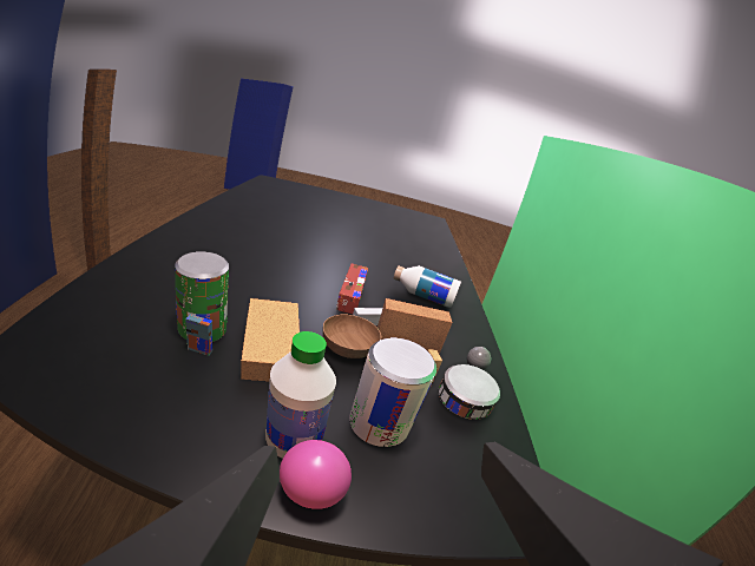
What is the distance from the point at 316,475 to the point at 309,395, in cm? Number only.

7.1

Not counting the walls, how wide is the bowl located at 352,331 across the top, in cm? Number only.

8.5

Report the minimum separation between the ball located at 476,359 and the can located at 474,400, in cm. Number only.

2.5

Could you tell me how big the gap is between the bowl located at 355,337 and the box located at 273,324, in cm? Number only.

3.5

